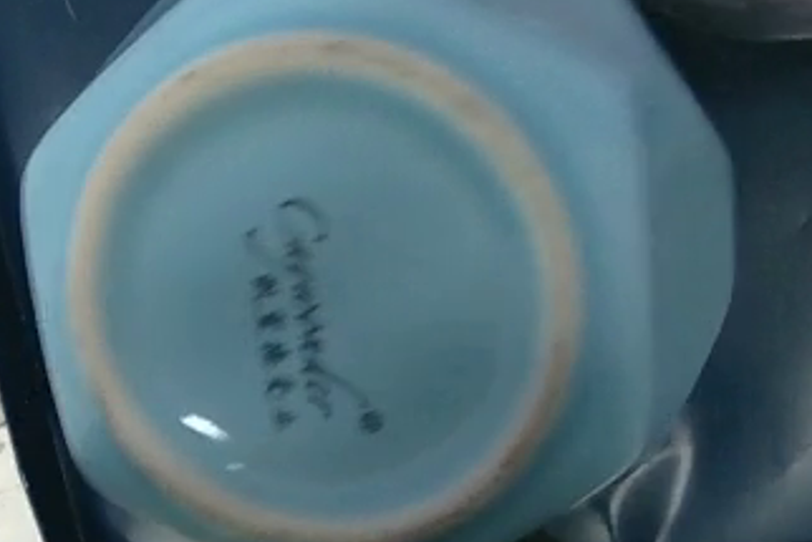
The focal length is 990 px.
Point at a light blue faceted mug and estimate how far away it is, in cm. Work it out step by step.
Position in the image: (382, 220)
Opposite edges: (121, 50), (641, 450)
Size in the image = √((641 − 121)² + (450 − 50)²) = 656 px
Physical size ≈ 6.0 cm
Distance from the camera = focal length × physical size ÷ size in the image = 990 × 6.0 ÷ 656 = 9.1 cm
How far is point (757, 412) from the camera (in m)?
0.185
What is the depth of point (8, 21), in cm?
20.5
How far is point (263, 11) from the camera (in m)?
0.085
